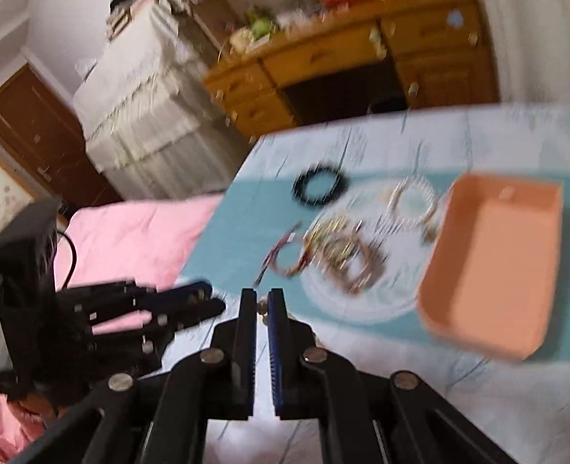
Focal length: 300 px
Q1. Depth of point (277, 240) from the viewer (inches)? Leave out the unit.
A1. 17.6

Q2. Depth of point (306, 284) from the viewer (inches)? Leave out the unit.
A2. 14.7

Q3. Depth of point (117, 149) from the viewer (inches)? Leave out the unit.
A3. 70.4

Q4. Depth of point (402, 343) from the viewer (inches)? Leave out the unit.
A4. 10.6

